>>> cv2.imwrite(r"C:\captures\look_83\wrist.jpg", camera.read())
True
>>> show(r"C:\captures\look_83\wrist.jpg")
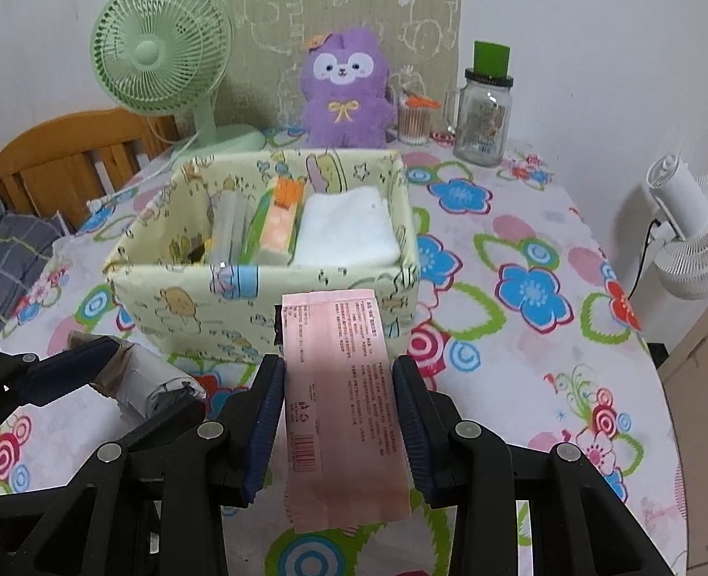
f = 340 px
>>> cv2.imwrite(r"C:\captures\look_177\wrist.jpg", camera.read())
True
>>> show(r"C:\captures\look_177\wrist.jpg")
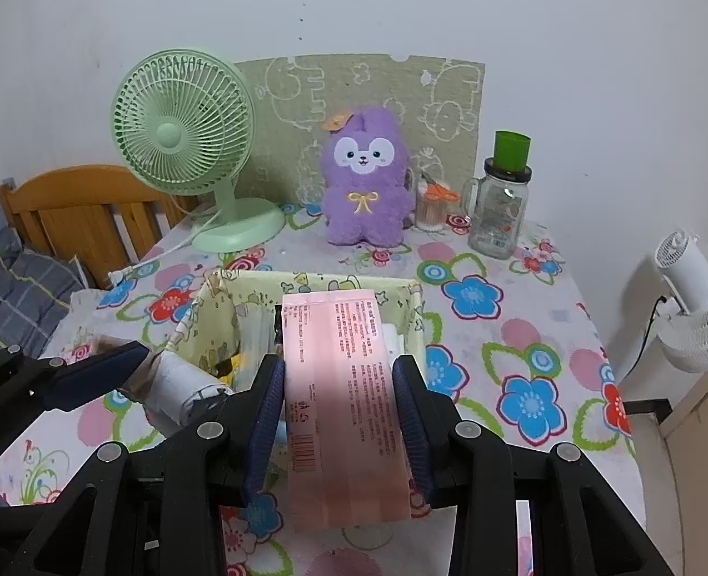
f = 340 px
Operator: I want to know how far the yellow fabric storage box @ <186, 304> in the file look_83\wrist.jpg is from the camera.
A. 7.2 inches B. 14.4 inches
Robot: A.
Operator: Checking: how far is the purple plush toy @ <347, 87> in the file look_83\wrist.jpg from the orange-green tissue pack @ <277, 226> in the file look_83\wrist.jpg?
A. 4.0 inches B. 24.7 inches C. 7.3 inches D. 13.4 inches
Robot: D.
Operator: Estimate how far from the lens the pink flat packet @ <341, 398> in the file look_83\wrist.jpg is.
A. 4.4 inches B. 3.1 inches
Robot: A.
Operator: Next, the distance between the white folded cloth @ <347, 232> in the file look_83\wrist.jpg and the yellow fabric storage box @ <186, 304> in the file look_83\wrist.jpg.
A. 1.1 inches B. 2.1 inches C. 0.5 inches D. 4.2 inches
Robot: D.
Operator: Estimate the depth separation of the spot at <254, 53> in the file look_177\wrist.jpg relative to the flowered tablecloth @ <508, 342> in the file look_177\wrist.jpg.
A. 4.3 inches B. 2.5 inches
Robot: A.
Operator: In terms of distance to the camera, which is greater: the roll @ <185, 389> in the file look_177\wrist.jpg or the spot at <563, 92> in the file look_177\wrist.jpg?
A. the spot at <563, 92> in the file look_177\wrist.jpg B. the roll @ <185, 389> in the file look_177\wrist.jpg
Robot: A.
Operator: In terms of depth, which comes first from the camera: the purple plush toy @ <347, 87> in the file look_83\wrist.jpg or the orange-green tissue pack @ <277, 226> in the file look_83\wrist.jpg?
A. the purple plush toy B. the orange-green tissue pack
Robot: B.
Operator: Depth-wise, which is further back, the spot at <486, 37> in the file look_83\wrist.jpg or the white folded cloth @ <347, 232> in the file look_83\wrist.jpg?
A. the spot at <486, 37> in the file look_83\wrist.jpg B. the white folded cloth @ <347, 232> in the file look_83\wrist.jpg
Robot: A.
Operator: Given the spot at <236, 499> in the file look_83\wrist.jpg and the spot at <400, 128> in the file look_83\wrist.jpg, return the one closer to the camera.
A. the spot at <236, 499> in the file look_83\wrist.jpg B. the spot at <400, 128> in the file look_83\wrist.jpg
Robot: A.
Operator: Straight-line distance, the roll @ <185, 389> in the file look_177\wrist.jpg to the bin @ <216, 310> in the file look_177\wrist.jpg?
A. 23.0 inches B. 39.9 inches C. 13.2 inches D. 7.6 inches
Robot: D.
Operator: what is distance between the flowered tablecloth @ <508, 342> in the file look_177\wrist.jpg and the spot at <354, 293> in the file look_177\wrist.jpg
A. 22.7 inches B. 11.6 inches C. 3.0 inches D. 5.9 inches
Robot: B.
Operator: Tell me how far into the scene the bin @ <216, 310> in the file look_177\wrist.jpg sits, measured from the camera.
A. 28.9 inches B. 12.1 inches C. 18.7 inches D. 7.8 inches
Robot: B.
